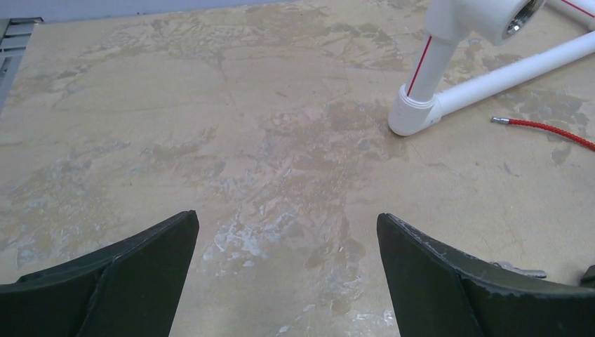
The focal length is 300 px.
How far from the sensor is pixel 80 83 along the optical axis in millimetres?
328

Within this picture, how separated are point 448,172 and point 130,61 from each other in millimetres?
370

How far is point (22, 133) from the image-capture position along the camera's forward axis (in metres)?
0.288

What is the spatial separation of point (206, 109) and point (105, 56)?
0.158 metres

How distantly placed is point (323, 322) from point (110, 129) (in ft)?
0.871

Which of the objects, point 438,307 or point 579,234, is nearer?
point 438,307

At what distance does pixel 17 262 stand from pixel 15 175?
85 millimetres

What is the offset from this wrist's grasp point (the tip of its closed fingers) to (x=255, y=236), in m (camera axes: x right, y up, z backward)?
(-0.030, -0.028, -0.093)

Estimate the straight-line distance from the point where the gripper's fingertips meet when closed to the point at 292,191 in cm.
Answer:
11.7

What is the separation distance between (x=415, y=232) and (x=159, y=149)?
250 millimetres

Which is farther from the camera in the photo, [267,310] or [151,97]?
[151,97]

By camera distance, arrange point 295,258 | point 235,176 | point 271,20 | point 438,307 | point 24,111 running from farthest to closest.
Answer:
point 271,20, point 24,111, point 235,176, point 295,258, point 438,307

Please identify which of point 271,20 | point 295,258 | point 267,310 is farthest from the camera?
point 271,20

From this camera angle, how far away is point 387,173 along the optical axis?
279 mm

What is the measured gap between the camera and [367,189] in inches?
10.58

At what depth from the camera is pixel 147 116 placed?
0.305m

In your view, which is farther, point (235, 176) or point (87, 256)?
point (235, 176)

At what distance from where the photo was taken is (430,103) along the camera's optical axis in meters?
0.263

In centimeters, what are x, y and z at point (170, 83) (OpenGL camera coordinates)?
(-14.7, 9.8, -33.4)

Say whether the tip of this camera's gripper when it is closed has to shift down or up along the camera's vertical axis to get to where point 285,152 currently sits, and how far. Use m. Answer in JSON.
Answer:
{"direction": "up", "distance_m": 0.042}

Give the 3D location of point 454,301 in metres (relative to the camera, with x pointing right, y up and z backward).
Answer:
(0.039, -0.033, -0.076)

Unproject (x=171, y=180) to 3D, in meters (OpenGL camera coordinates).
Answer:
(-0.116, -0.009, -0.266)

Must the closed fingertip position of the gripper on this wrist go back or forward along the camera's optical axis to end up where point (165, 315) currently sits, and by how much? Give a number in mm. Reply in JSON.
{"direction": "back", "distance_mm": 34}

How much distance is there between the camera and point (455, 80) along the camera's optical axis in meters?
0.355

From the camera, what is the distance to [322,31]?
39.9 centimetres

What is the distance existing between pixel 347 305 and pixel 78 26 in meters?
0.460

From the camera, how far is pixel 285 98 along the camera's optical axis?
32.7 cm
